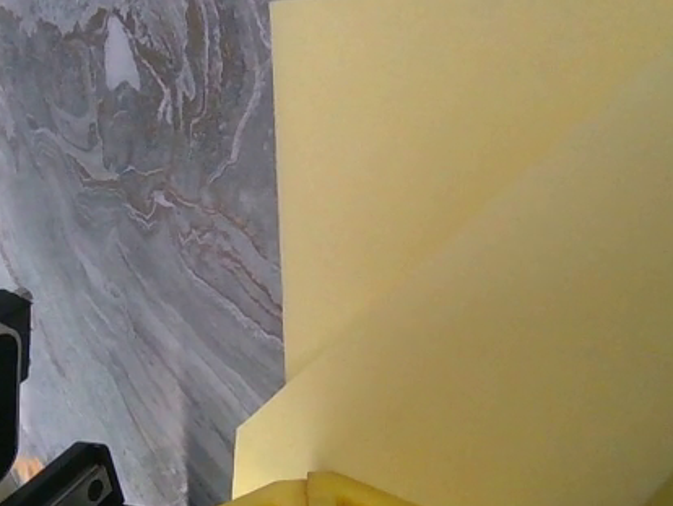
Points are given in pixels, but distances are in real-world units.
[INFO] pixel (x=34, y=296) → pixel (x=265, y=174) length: 21.3 cm.
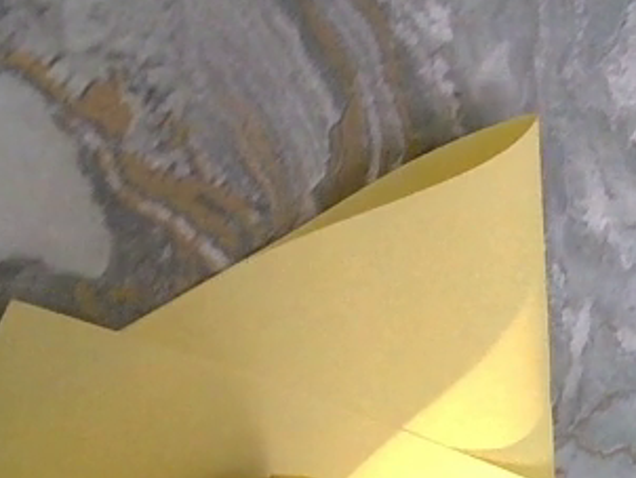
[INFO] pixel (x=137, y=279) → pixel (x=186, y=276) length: 0.6 cm.
